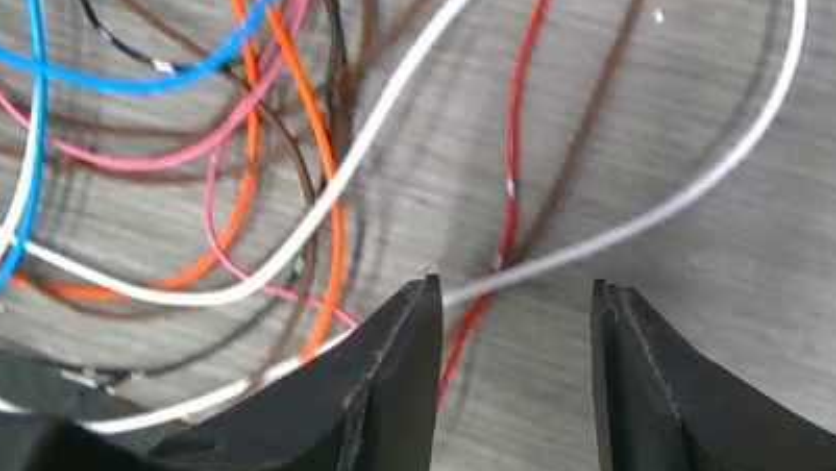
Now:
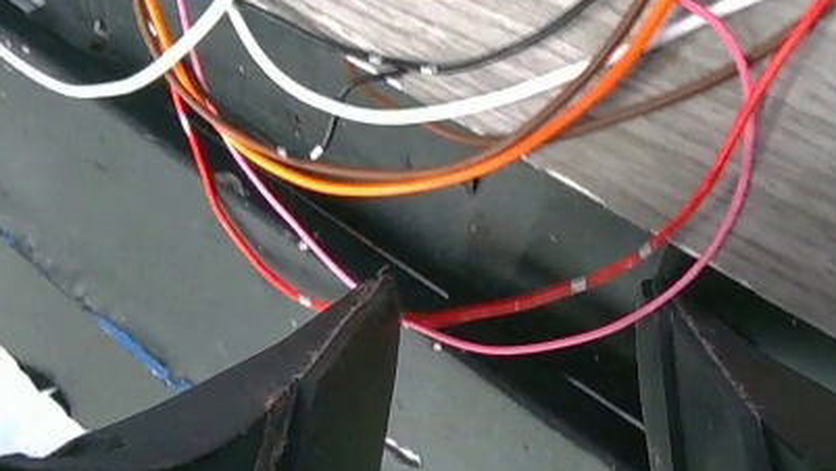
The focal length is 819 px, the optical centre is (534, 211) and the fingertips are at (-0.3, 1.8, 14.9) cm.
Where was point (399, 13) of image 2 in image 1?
[105, 334]
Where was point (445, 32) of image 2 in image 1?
[147, 345]
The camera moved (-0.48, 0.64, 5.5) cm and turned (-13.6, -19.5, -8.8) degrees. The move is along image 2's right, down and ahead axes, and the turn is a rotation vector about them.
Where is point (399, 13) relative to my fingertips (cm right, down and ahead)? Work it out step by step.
In image 1: (105, 334)
Lens distortion: small
With the camera's turn undone = (105, 334) rotated by (13.6, 19.5, 8.8) degrees = (419, 95)
Shift in y = 95 − 13 = 82 px
Pixels from centre = 95 − 211 = -116 px
Depth = (focal length × move down − pixels from centre × move ahead) ÷ shift = (819 × 0.64 − (-116) × 5.5) ÷ 82 = (524.16 − (-638)) ÷ 82 = 1162.16 ÷ 82 = 14.2 cm
Right of the camera = (x − centre x) × depth ÷ focal length = (399 − 534) × 14.2 ÷ 819 = -2.3 cm
Down from the camera = (y − centre y) × depth ÷ focal length = (13 − 211) × 14.2 ÷ 819 = -3.4 cm
From the fingertips = (right, down, depth) − fingertips = (-2.3, -3.4, 14.2) − (-0.3, 1.8, 14.9) = (-2.0, -5.2, -0.7) cm
Would closing now pinch that exact spot? no
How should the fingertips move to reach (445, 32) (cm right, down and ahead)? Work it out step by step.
In image 1: (147, 345)
Lens distortion: small
With the camera's turn undone = (147, 345) rotated by (13.6, 19.5, 8.8) degrees = (452, 110)
Shift in y = 110 − 32 = 78 px
Pixels from centre = 110 − 211 = -101 px
Depth = (focal length × move down − pixels from centre × move ahead) ÷ shift = (819 × 0.64 − (-101) × 5.5) ÷ 78 = (524.16 − (-555.5)) ÷ 78 = 1079.66 ÷ 78 = 13.8 cm
Right of the camera = (x − centre x) × depth ÷ focal length = (445 − 534) × 13.8 ÷ 819 = -1.5 cm
Down from the camera = (y − centre y) × depth ÷ focal length = (32 − 211) × 13.8 ÷ 819 = -3.0 cm
From the fingertips = (right, down, depth) − fingertips = (-1.5, -3.0, 13.8) − (-0.3, 1.8, 14.9) = (-1.2, -4.8, -1.1) cm
Would closing now pinch that exact spot? no
